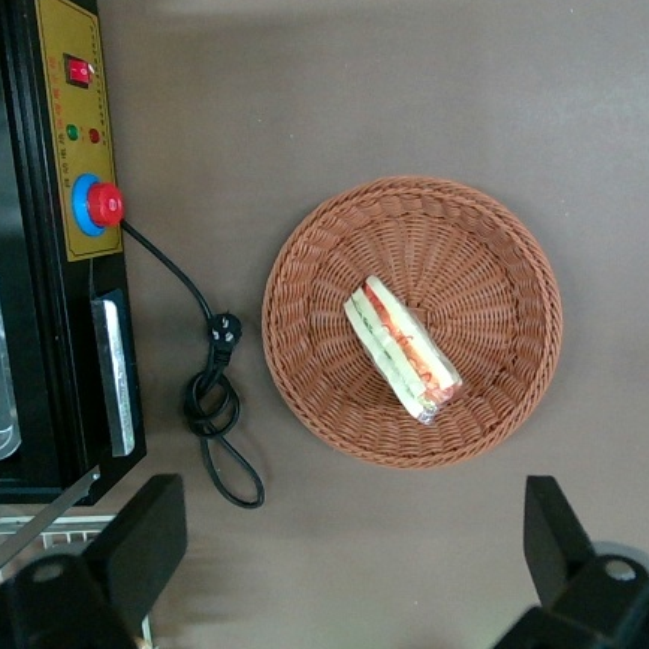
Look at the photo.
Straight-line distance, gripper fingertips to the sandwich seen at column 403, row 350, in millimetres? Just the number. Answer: 369
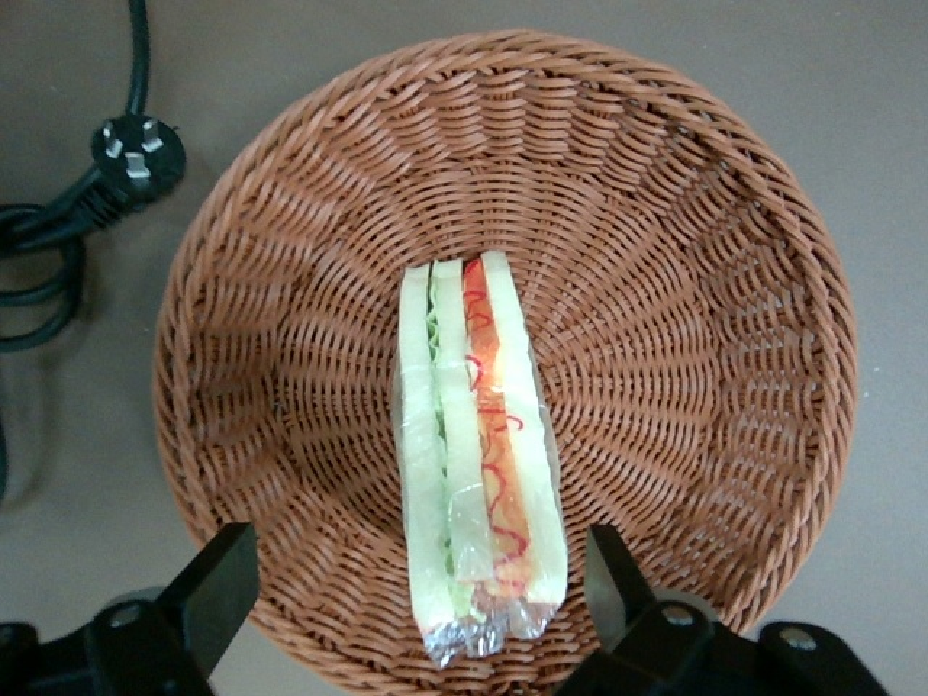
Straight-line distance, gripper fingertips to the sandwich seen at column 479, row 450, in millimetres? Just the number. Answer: 41
